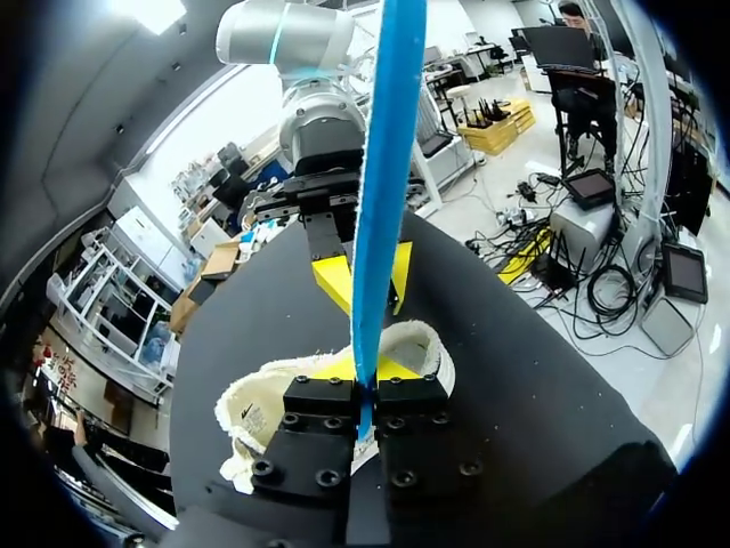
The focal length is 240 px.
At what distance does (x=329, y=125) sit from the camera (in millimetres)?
196

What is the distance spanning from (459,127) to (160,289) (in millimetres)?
4416

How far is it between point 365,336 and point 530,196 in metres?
1.547

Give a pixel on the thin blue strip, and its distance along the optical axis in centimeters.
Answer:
(383, 172), 4.9 centimeters

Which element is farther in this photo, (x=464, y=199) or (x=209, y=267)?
(x=464, y=199)

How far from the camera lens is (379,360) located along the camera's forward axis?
0.362 feet

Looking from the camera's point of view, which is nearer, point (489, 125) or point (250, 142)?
point (489, 125)

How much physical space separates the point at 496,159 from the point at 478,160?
188 millimetres

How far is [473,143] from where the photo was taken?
172.6 cm

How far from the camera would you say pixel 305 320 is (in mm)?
325

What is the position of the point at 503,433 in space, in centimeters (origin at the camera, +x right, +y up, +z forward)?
(10.4, -12.6, 12.9)

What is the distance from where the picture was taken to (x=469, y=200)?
1.470 metres

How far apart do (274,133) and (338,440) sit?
473.8 cm

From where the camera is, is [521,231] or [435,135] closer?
[521,231]

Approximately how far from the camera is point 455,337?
0.679 ft

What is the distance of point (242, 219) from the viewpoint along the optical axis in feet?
4.462

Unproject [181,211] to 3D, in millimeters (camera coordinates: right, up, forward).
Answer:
(-3710, 1120, 3678)

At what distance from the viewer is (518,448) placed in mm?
114
